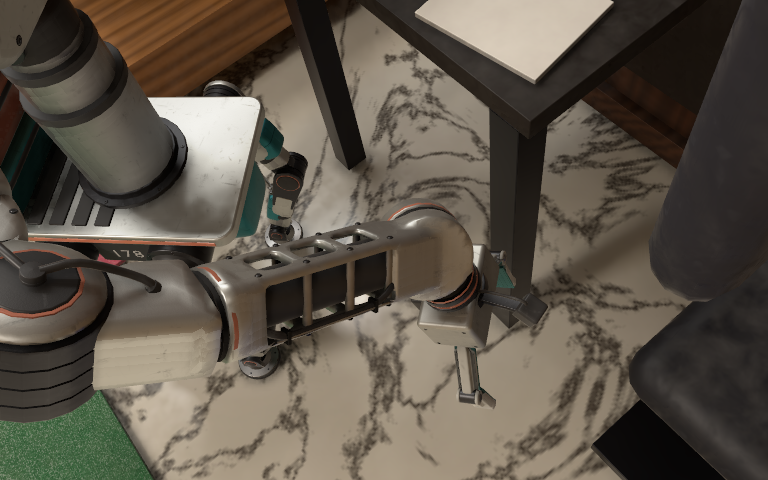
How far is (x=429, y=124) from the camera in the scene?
1.910 metres

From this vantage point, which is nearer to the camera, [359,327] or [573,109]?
[359,327]

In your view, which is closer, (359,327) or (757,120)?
(757,120)

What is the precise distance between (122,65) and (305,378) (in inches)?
32.19

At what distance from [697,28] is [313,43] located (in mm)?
780

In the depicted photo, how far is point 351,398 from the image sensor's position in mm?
1569

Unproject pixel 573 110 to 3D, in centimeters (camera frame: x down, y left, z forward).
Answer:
(-34.0, -49.8, 186.8)

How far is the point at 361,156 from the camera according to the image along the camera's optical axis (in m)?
1.863

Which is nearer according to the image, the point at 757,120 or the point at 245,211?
the point at 757,120

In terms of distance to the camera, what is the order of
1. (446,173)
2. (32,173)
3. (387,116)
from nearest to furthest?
1. (32,173)
2. (446,173)
3. (387,116)

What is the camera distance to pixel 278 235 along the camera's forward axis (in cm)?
172.0

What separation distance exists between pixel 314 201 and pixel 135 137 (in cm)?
75.1

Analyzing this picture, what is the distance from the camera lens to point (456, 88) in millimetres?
1958

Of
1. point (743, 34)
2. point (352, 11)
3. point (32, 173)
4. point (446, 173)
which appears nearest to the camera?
point (743, 34)

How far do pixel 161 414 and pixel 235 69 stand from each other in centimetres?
103.0

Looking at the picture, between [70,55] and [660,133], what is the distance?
131.3 centimetres

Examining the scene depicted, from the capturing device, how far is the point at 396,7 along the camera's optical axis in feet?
3.504

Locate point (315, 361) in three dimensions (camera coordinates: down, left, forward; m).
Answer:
(0.277, 0.156, 1.622)

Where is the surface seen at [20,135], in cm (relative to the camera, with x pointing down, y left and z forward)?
(-17.7, 61.4, 120.1)

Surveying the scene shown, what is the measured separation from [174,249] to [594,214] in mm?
1002

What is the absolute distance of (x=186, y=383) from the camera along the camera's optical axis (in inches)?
64.51

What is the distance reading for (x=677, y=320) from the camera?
99.0 centimetres

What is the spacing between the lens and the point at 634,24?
0.989m
